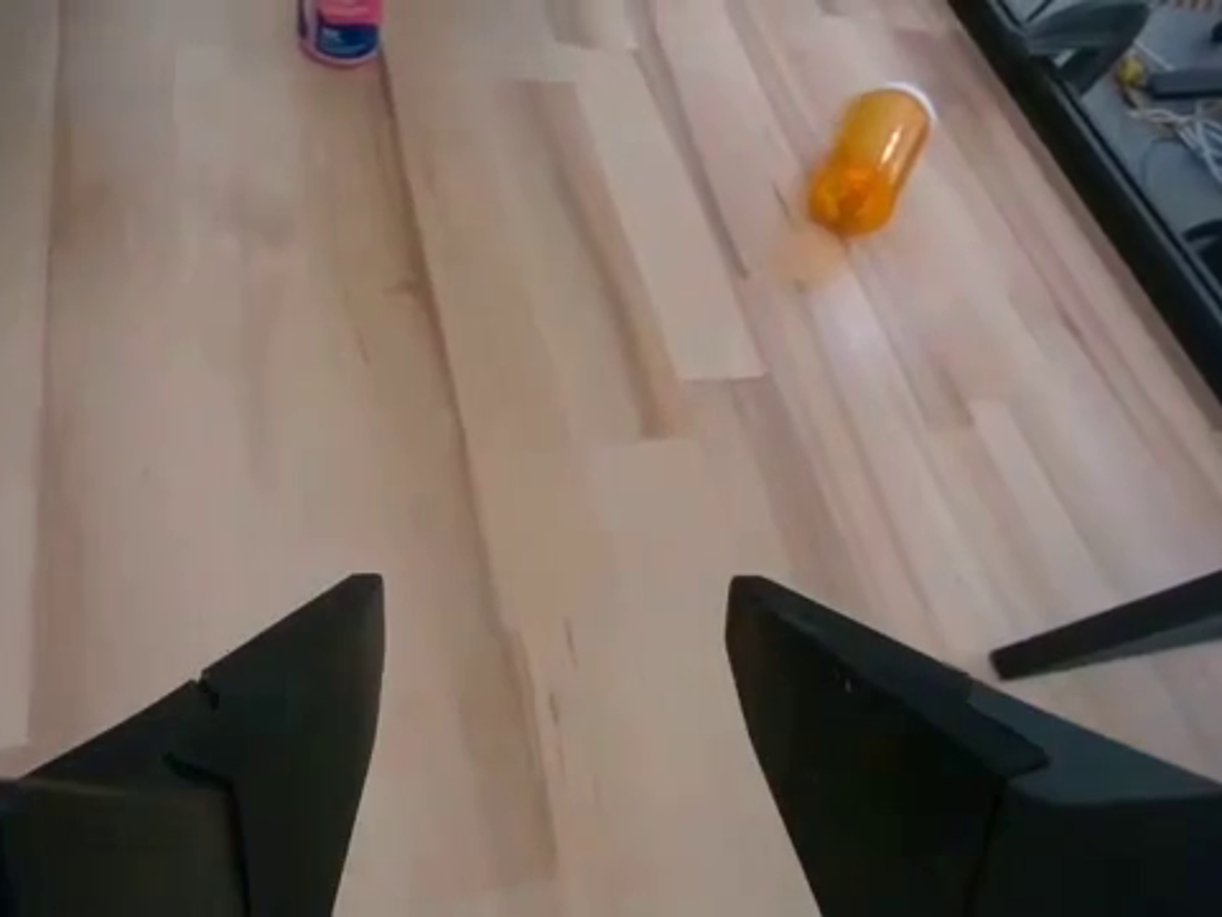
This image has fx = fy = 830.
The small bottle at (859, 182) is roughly 3.8 cm across.
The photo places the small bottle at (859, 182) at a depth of 38.4 cm.
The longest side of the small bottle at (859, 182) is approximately 7.9 cm.
